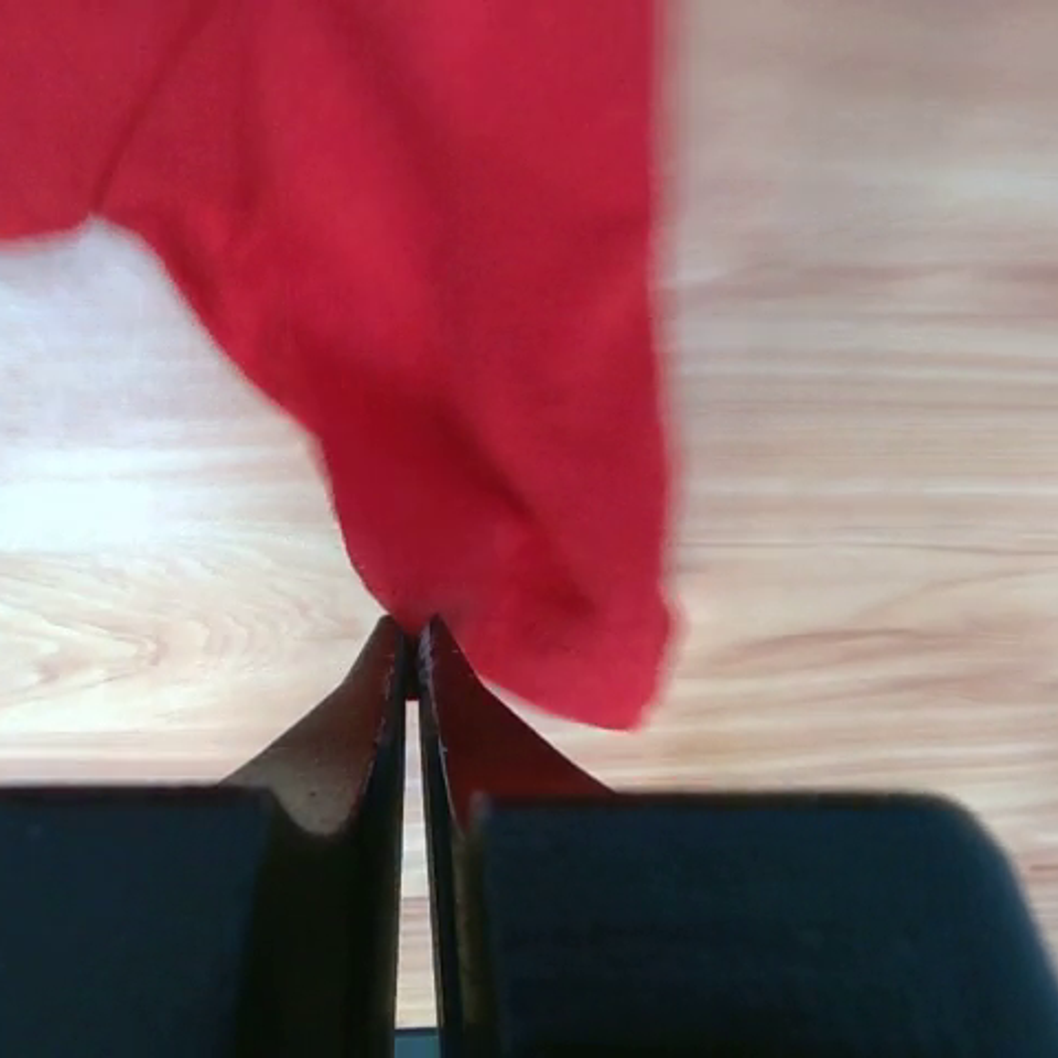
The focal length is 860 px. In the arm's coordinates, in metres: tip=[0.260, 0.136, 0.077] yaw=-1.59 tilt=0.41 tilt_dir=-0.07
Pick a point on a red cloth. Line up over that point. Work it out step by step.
Red cloth: pixel (393, 197)
Where the gripper would land: (411, 530)
Gap right in the image ~ -0.002 m
Gap up in the image ~ 0.069 m
Image right, in the arm's axes = (cos(yaw), sin(yaw)) = (cos(-1.59), sin(-1.59)) = (-0.019, -1.000)
Image up, in the arm's axes = (-sin(yaw), cos(yaw)) = (1.000, -0.019)
Move = gap right * image right + gap up * image up = -0.002 * (-0.019, -1.000) + 0.069 * (1.000, -0.019) = (0.069, 0.001) m
Target = tip + move = (0.260, 0.136) + (0.069, 0.001) = (0.329, 0.137) m
Distance to move = sqrt(0.069**2 + 0.001**2) = 0.069 m
Lined up to begin with (within 0.02 m)? 0.069 >= 0.02, so no
